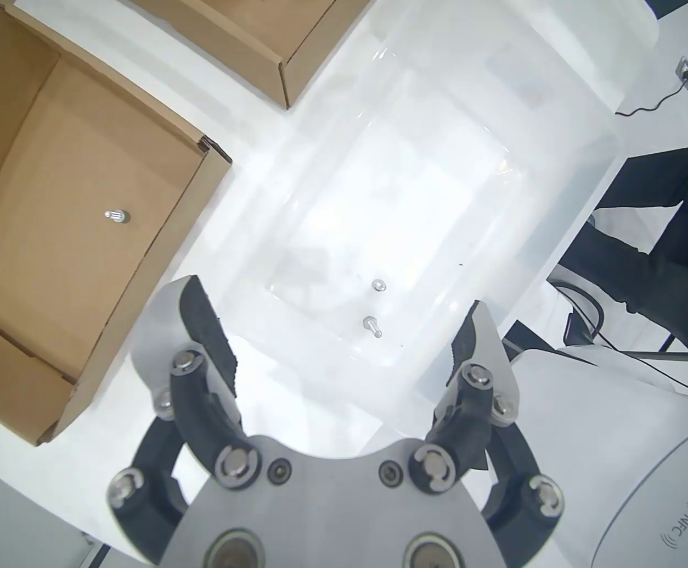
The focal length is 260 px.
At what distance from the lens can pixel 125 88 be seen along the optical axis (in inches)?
6.80

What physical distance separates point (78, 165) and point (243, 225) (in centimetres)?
17.2

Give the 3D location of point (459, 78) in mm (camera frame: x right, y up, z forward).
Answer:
(117, 208, 263)

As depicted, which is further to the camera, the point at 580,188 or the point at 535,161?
the point at 535,161

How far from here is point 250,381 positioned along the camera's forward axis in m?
0.284

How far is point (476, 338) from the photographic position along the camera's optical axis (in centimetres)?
9.8

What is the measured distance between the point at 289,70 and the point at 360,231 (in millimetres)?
147

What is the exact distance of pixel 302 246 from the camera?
0.270m

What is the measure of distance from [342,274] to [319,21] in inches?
8.17

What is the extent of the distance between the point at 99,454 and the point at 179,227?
29.2 centimetres

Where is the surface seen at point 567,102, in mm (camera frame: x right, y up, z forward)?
(179, 145, 201)

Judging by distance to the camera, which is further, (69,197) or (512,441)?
(69,197)

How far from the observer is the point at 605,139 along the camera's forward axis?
0.200 meters

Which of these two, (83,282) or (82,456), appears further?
(82,456)

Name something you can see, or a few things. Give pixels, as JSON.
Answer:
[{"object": "clear tray", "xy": [431, 188]}]

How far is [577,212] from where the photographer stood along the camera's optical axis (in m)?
0.203

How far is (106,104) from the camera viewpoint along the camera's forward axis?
0.226 metres

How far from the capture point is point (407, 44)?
0.837 ft
